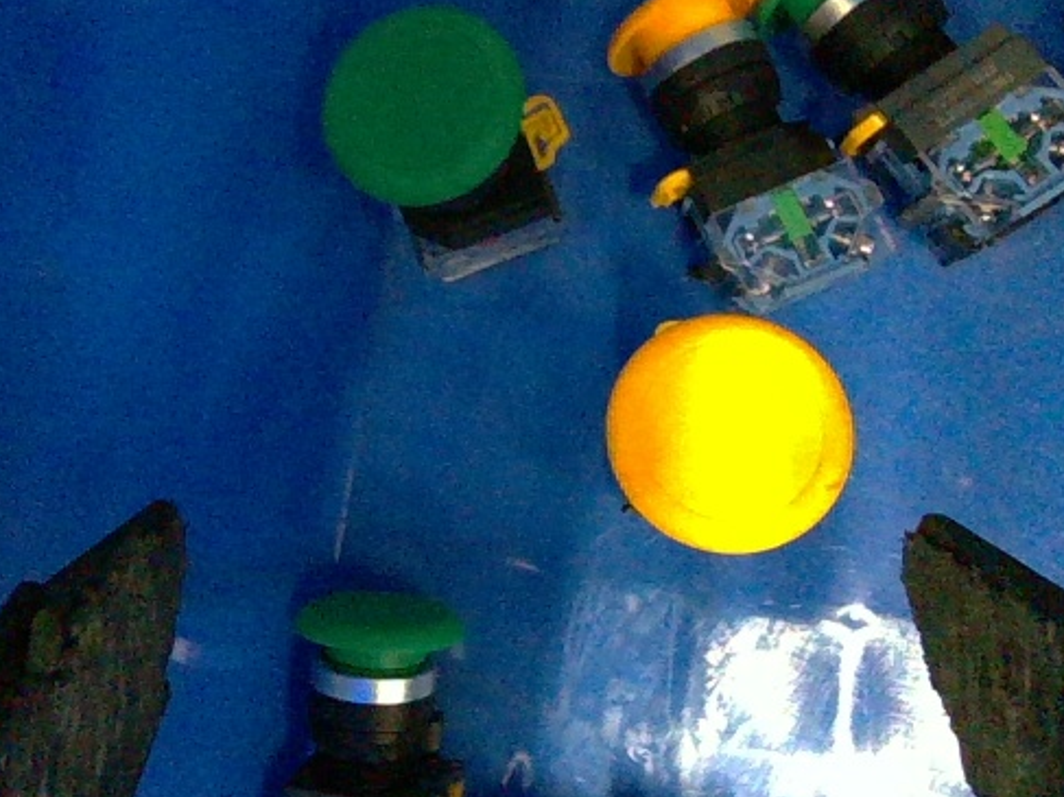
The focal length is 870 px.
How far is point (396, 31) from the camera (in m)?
0.162
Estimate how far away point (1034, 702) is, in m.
0.080
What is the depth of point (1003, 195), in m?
0.181
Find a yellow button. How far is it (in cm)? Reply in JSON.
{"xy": [730, 435], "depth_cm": 13.9}
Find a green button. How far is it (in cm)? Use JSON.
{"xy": [381, 647], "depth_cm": 18.2}
